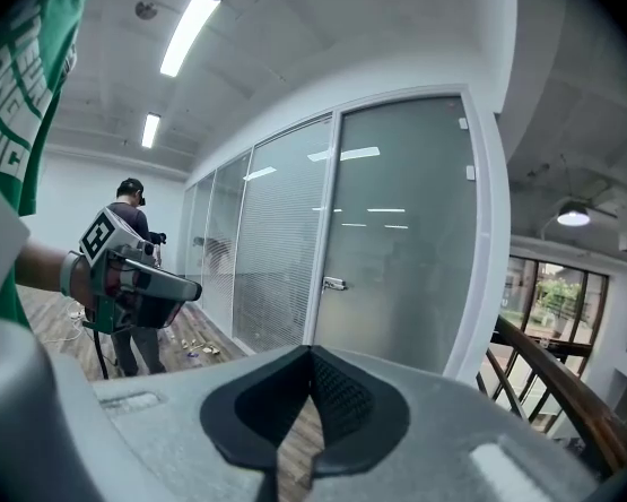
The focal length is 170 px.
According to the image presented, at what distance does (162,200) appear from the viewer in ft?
10.97

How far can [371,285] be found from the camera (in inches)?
39.16

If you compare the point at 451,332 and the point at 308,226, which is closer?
the point at 451,332

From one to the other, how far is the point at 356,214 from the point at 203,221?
102.62 inches

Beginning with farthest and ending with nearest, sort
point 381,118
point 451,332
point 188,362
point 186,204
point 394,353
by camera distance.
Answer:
point 186,204
point 188,362
point 381,118
point 394,353
point 451,332

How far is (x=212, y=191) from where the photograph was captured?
2.45 meters

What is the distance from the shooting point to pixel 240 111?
2.28 metres

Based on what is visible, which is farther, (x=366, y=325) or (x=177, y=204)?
(x=177, y=204)

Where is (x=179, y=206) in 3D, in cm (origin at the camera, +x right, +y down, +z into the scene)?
(-346.2, -119.2, 369.4)

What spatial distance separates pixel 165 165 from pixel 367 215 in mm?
4831

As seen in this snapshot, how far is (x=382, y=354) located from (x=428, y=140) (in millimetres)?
1331

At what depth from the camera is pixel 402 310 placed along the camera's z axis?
86.7cm

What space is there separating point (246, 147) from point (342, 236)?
1.79 metres

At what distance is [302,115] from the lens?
1397mm

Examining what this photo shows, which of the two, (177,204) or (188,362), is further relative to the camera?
(177,204)

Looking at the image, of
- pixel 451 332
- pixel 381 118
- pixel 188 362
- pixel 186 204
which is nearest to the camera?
pixel 451 332

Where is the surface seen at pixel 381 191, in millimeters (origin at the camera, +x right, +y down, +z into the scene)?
(421, -372, 1000)

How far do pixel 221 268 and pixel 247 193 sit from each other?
1.01 meters

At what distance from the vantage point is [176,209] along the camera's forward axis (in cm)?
365.7

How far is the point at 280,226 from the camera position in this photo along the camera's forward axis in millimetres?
1452

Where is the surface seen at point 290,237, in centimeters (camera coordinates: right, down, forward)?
(-18.2, -10.6, 137.0)

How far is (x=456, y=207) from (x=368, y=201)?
51.2 cm

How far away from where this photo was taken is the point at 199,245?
2.61 metres
